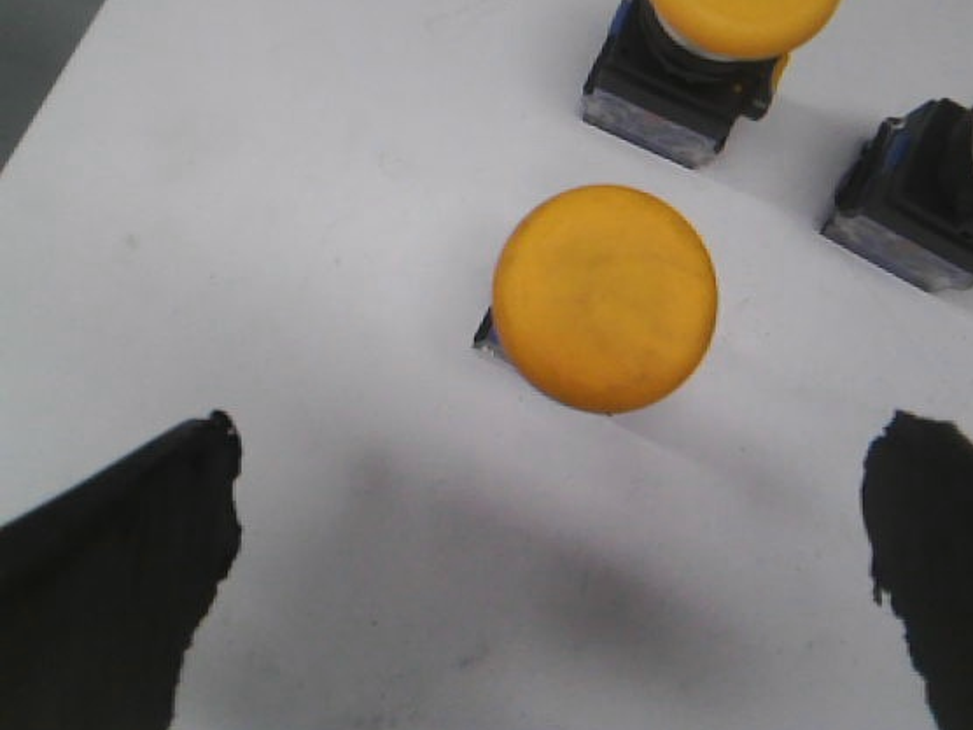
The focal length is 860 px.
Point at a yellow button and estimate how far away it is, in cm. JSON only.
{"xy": [604, 275], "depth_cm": 14.1}
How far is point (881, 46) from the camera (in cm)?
23.4
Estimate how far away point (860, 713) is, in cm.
20.5
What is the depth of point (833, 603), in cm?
20.9
